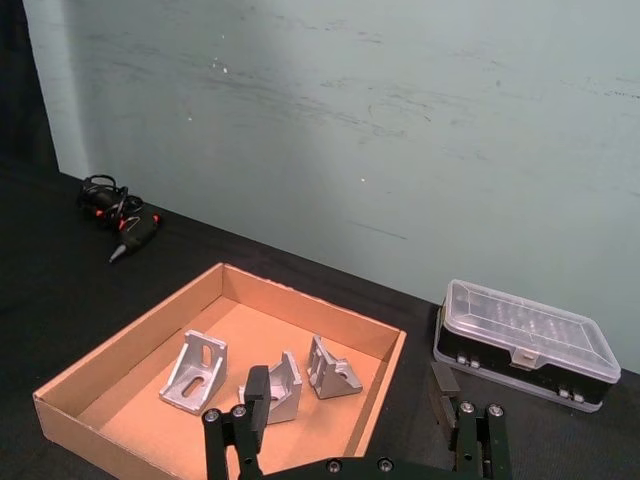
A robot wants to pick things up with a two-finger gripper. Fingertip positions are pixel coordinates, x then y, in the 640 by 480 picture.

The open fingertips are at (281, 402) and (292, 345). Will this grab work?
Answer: No

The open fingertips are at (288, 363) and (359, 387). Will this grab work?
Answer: No

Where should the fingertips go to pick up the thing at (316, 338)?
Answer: [[298, 367], [356, 363]]

